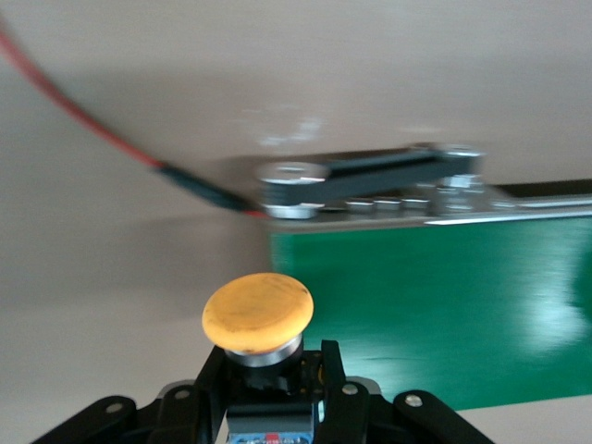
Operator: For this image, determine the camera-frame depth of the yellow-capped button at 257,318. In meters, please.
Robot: 0.116 metres.
